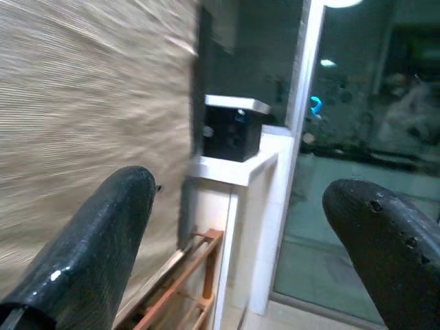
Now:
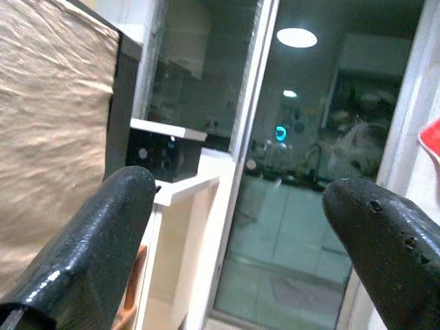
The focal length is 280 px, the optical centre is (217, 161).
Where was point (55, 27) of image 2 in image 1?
out of view
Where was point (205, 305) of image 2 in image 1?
[267, 287]
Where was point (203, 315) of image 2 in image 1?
[265, 298]
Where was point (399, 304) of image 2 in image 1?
on the gripper
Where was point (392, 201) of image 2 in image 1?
on the gripper
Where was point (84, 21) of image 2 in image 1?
out of view
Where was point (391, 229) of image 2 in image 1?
on the gripper
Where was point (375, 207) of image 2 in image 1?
on the gripper
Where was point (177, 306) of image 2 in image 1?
[242, 291]
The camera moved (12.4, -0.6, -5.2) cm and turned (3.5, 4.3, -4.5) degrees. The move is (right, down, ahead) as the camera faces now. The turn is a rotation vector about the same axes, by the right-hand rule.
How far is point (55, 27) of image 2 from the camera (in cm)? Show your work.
Same point in image 1: out of view, so can't triangulate
Depth by eye ≈ 35.7 cm
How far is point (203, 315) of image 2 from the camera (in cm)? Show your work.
Same point in image 1: (265, 298)
Lens distortion: small
Corrected for the turn = (265, 298) rotated by (-3.5, -4.3, 4.5) degrees = (233, 321)
Parallax in x = 233 - 203 = 30 px
Pixels from centre = 233 - 217 = 16 px
Depth = (focal length × move right - pixels from centre × move ahead) / parallax = (280 × 12.4 - 16 × (-5.2)) / 30 = (3472 - (-83.2)) / 30 = 3555.2 / 30 = 118.5 cm
